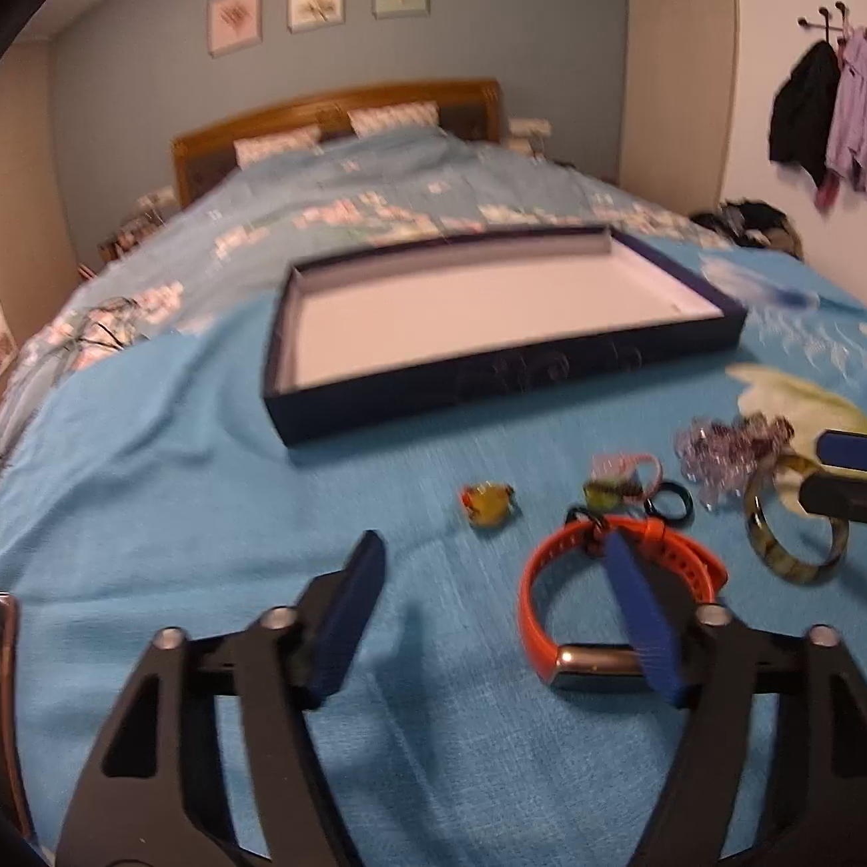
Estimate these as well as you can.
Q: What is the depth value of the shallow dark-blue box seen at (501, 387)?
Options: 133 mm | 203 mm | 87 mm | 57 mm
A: 203 mm
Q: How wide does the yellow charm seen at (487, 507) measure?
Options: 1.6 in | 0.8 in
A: 0.8 in
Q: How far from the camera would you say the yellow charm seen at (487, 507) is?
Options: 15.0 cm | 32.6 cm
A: 15.0 cm
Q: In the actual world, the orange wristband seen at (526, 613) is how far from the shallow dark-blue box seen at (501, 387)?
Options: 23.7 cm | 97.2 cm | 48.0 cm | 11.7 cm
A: 11.7 cm
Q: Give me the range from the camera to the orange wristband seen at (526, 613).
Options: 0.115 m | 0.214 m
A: 0.115 m
